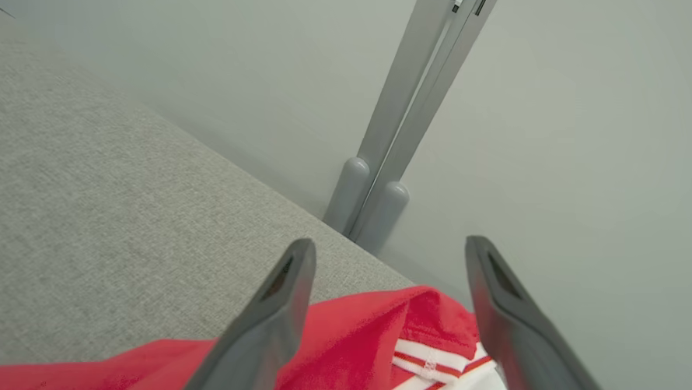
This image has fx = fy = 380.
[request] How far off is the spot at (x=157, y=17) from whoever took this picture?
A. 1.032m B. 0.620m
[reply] B. 0.620m
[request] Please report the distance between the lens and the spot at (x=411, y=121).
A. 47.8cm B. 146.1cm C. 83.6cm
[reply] A. 47.8cm
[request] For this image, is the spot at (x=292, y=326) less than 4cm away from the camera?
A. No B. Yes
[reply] A. No
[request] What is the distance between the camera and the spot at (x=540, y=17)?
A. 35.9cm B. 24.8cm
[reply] A. 35.9cm
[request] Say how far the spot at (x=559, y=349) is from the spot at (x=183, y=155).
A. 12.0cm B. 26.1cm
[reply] B. 26.1cm
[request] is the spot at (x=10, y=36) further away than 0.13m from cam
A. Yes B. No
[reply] A. Yes
